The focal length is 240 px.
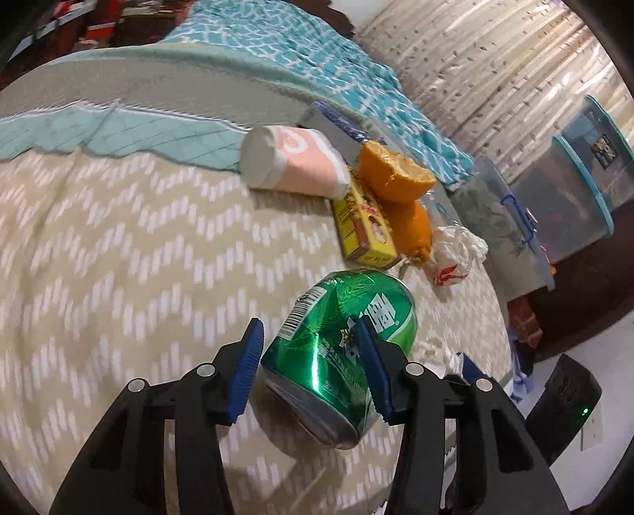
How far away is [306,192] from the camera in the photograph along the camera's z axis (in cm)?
20.8

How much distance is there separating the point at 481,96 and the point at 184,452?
176.8cm

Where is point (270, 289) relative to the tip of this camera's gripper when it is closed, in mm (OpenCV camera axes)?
(-28, -19, 34)

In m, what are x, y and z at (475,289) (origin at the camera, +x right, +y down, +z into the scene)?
(0.317, 0.046, 0.389)

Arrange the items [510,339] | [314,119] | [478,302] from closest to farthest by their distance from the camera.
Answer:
1. [314,119]
2. [478,302]
3. [510,339]

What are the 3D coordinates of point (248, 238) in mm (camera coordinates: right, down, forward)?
(-46, -20, 174)

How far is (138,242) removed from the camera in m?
0.124

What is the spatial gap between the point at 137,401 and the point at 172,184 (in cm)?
15.6

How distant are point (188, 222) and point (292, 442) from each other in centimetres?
16.0

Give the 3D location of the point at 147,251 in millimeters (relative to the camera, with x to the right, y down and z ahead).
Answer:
(-101, -9, 126)

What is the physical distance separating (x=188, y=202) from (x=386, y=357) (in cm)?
16.2

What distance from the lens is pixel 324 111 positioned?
29.1 centimetres

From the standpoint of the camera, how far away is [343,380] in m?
0.097

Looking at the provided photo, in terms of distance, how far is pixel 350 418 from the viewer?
9.0 cm

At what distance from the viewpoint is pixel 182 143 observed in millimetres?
180

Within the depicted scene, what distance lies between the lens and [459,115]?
1102 mm

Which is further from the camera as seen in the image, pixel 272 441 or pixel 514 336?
pixel 514 336

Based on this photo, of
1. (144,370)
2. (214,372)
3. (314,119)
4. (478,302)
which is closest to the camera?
(214,372)

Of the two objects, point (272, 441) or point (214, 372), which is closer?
point (214, 372)

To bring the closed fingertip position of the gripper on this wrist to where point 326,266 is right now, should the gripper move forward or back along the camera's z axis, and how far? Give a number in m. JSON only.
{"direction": "forward", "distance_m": 0.073}

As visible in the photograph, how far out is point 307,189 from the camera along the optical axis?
204mm

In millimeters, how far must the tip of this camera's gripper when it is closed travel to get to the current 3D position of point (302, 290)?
51

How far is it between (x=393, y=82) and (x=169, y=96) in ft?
5.038

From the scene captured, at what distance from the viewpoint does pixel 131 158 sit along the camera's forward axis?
141mm

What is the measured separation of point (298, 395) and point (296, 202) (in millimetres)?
172

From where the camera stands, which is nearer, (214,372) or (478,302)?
(214,372)

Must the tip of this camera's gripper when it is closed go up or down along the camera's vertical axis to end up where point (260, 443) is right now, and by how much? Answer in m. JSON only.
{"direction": "down", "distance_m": 0.068}
